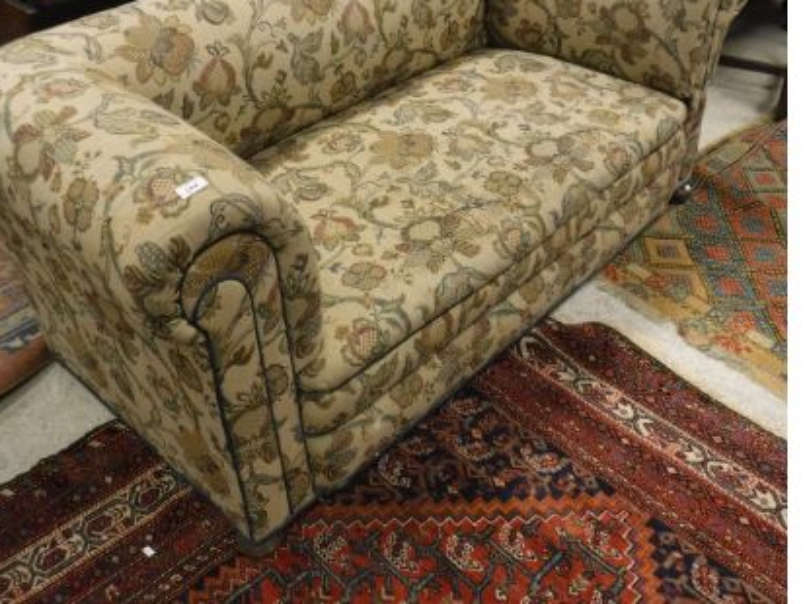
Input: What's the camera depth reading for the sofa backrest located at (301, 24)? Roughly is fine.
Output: ~286cm
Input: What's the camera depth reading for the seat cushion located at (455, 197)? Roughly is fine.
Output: ~277cm
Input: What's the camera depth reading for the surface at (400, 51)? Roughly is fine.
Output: ~312cm
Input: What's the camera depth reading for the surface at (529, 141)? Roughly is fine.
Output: ~294cm
